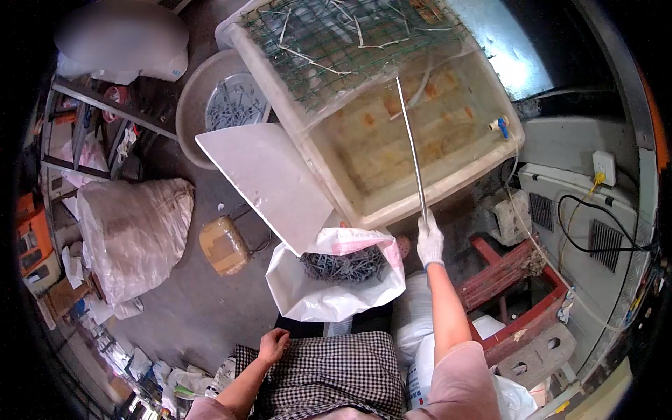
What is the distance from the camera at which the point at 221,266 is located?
799mm

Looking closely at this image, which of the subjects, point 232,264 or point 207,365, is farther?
point 207,365

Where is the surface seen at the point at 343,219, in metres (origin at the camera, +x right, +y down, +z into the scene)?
(-0.012, 0.009, 0.749)

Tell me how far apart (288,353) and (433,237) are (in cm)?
50.1

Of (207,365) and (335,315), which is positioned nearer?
(335,315)

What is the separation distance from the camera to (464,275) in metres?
1.003

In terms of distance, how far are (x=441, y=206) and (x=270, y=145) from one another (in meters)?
0.790

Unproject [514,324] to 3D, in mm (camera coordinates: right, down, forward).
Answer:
(634, 404, 546)

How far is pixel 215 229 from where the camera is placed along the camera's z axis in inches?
31.10

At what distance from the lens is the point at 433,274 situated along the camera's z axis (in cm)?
45.4

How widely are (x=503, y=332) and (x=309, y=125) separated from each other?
102.5 cm

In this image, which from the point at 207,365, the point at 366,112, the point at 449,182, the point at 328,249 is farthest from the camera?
the point at 207,365

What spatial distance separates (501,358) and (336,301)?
790 mm

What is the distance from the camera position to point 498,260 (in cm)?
71.5

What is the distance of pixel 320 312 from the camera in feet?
1.983

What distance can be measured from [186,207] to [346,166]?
0.931 meters

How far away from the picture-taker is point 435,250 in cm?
48.7

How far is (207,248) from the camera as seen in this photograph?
791mm

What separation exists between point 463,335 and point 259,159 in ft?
2.138

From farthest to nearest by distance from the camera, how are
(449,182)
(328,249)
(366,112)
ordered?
1. (366,112)
2. (449,182)
3. (328,249)

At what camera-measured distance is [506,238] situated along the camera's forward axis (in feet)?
2.542

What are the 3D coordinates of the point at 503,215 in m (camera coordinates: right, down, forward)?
(0.678, -0.007, 0.752)

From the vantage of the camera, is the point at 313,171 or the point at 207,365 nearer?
the point at 313,171
